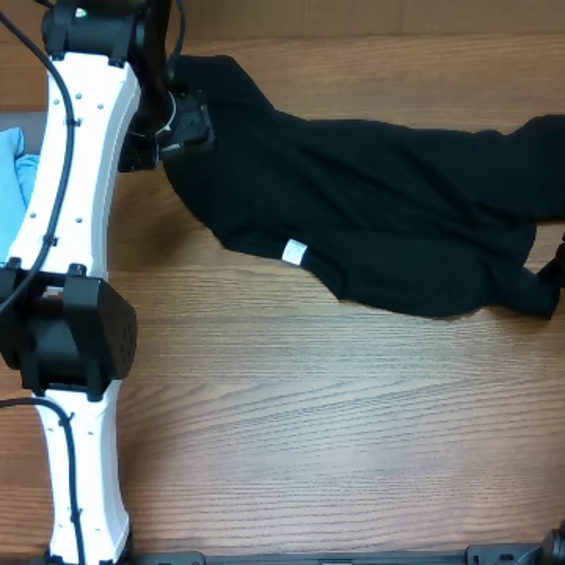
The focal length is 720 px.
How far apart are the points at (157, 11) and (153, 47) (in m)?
0.083
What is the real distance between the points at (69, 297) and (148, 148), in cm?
27.5
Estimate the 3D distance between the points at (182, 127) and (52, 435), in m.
0.330
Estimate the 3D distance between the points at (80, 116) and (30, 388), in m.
0.220
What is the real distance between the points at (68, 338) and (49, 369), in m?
0.035
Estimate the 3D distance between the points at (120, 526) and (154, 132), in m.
0.385
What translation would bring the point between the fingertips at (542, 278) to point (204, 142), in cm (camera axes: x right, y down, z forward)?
-39.6, -14.3, -12.1
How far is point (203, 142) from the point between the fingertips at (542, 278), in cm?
44.0
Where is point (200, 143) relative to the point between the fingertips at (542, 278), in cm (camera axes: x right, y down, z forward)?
-40.1, -14.2, -12.0
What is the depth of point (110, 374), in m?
0.567
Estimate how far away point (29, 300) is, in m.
0.578
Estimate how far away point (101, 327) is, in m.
0.520
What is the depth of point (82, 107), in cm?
54.8
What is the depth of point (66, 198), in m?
0.528
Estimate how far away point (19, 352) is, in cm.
56.3
